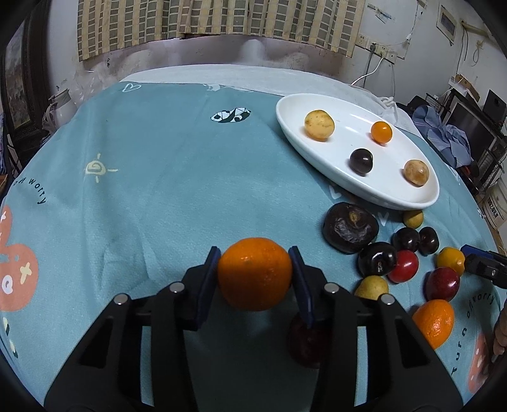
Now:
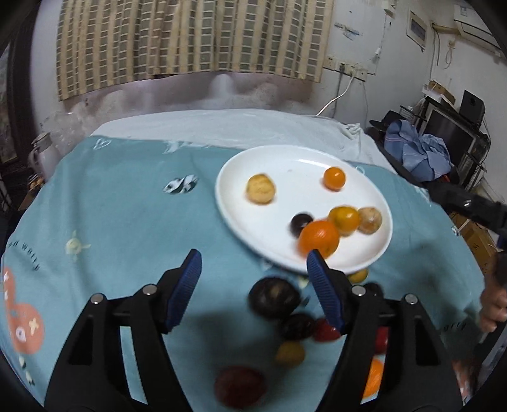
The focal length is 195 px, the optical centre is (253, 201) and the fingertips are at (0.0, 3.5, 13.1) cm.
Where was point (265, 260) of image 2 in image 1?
[335, 186]
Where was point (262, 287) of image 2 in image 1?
[340, 210]
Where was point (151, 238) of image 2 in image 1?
[200, 159]
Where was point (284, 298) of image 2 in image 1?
[364, 223]
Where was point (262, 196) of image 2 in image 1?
[322, 130]
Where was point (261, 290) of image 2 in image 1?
[339, 213]
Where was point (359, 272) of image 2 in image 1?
[416, 214]
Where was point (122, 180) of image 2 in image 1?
[160, 112]
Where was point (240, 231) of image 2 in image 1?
[310, 153]
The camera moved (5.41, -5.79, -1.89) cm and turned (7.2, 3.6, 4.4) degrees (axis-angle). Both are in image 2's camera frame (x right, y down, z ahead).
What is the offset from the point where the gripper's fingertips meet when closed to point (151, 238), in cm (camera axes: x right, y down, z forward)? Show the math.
Match in image 1: (200, 159)
Lens distortion: too large to triangulate
Depth: about 20.6 cm
Right of the camera: about -12.1 cm
Down from the camera: about 4.4 cm
From the fingertips = (right, down, depth) - fingertips = (-12.1, 4.4, 20.6) - (0.0, 3.5, 13.1) = (-12.1, 0.9, 7.5) cm
Would closing now pinch that exact spot? no
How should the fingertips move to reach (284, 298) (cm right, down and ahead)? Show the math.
Match in image 1: (364, 223)
Lens distortion: too large to triangulate
Depth: about 15.6 cm
Right of the camera: about 2.7 cm
Down from the camera: about 8.6 cm
From the fingertips = (right, down, depth) - fingertips = (2.7, 8.6, 15.6) - (0.0, 3.5, 13.1) = (2.7, 5.1, 2.5) cm
Would closing now pinch that exact spot? no
